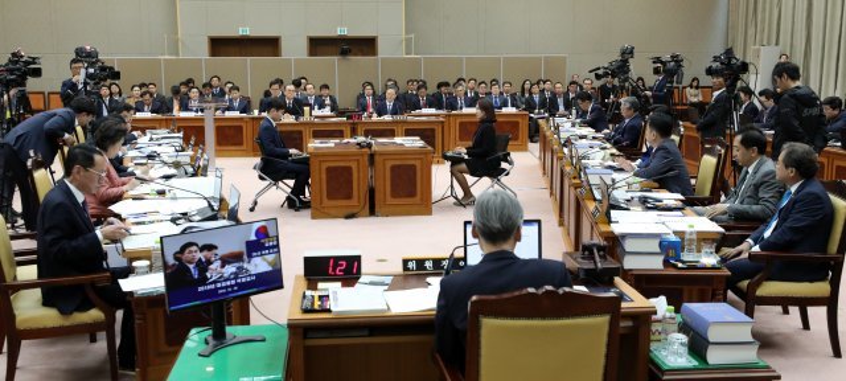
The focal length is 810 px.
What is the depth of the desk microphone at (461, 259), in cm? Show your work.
Edges: (444, 275), (477, 243)
Physical size across the line of sight ≈ 17.8 cm
Apparent size = √((477 - 444)² + (275 - 243)²) = 46 px
Distance = focal length · physical size / apparent size = 810 · 17.8 / 46 = 313.4 cm
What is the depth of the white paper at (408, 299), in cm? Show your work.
Edges: (386, 303), (438, 297)
Physical size across the line of sight ≈ 18.2 cm
Apparent size = √((438 - 386)² + (303 - 297)²) = 52 px
Distance = focal length · physical size / apparent size = 810 · 18.2 / 52 = 283.5 cm
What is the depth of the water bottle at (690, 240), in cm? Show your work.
Edges: (693, 223), (689, 261)
Physical size across the line of sight ≈ 18.2 cm
Apparent size = √((693 - 689)² + (261 - 223)²) = 38 px
Distance = focal length · physical size / apparent size = 810 · 18.2 / 38 = 387.9 cm
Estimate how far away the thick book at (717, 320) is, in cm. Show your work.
Edges: (682, 320), (753, 321)
Physical size across the line of sight ≈ 23.7 cm
Apparent size = √((753 - 682)² + (321 - 320)²) = 71 px
Distance = focal length · physical size / apparent size = 810 · 23.7 / 71 = 270.4 cm
